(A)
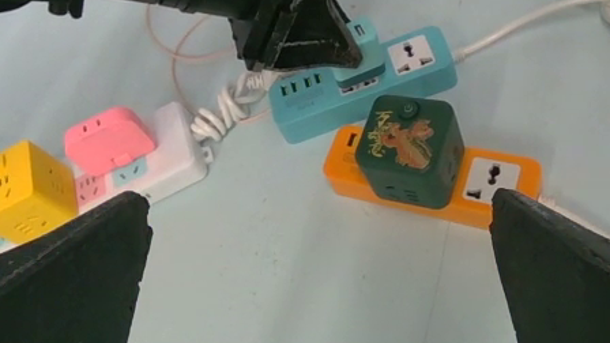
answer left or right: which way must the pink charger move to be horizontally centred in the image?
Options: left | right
right
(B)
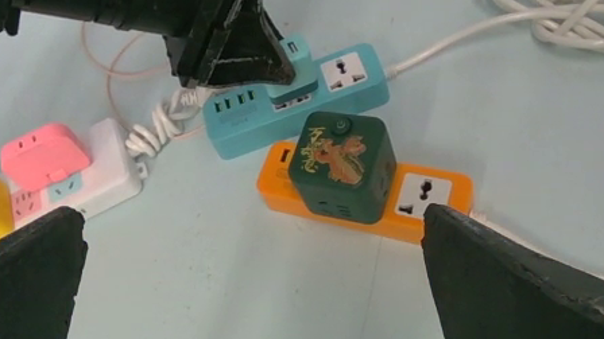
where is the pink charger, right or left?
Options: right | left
left
